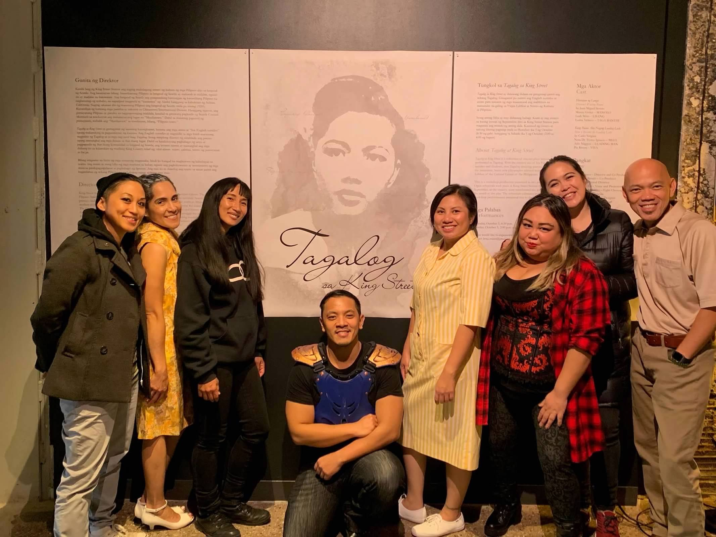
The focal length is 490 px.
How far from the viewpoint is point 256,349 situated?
2506 mm

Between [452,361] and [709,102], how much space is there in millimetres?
1950

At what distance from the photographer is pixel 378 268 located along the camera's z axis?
8.68 feet

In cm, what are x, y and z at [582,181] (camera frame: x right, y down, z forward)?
(106, -41, 231)

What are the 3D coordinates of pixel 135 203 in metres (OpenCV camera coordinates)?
(-0.92, -0.27, 2.03)

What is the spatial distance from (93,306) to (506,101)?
86.2 inches

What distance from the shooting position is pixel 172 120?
2.58 metres

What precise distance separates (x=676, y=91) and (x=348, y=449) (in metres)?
2.47

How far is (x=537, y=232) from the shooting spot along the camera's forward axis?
203 centimetres

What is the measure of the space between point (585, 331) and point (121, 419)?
1.99 m

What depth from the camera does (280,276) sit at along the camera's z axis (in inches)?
104

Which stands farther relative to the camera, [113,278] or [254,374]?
[254,374]

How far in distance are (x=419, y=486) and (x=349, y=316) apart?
38.6 inches

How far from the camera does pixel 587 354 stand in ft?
6.44

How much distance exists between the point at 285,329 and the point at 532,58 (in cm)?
194

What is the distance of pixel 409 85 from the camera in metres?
2.55

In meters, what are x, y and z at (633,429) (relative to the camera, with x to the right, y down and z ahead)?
(1.36, 0.80, 2.41)

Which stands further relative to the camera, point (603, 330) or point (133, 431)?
point (133, 431)

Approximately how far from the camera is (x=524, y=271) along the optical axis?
2105 mm

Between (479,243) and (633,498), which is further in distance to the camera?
(633,498)

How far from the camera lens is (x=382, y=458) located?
2119 mm
